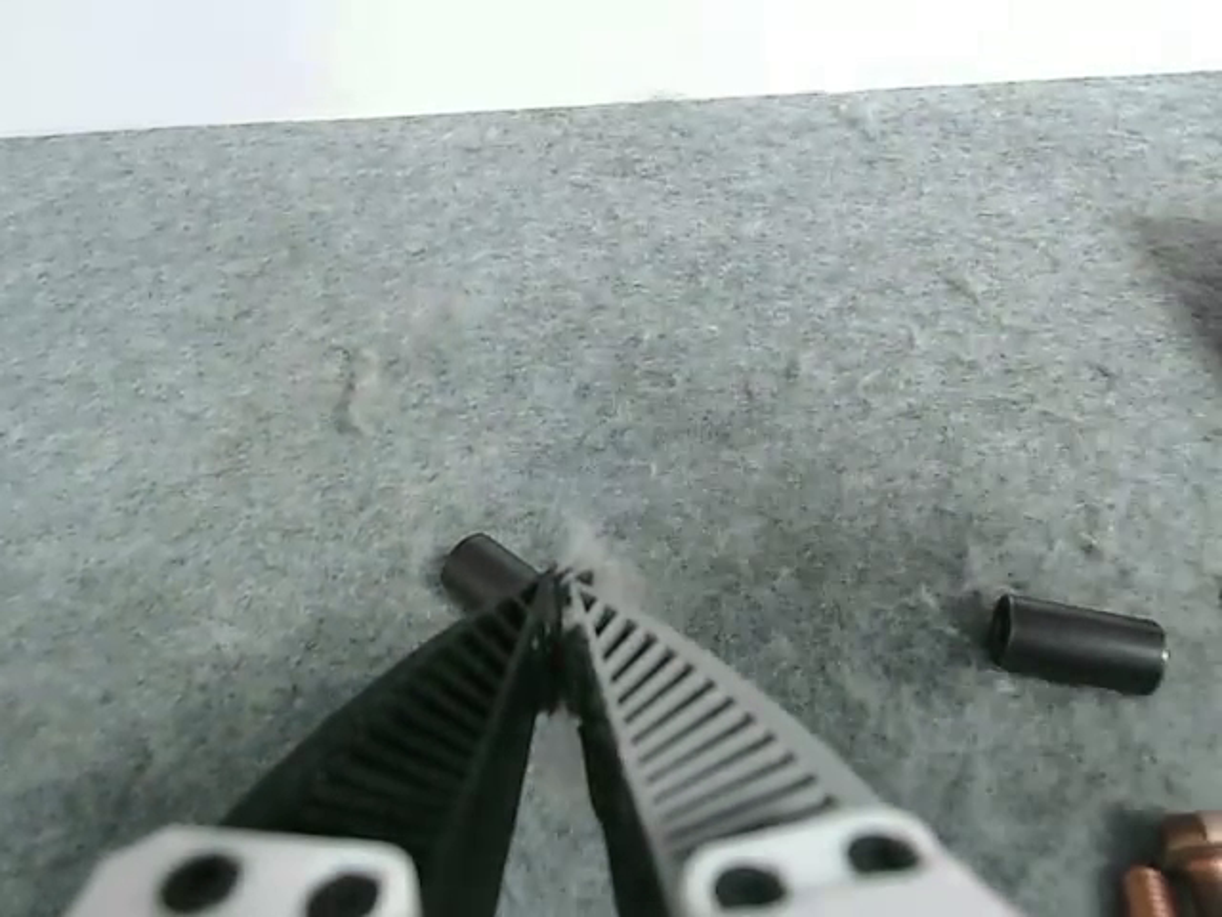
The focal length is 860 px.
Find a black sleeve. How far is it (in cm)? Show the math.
Location: (487, 568)
Endpoints: (456, 603), (508, 551)
Span in pixels = √((508 − 456)² + (603 − 551)²) = 74 px
Physical span ≈ 1.9 cm
Distance from the camera = focal length × physical span ÷ span in pixels = 860 × 1.9 ÷ 74 = 22.1 cm
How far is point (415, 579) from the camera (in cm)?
23.0
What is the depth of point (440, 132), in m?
0.401
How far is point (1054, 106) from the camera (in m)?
0.392
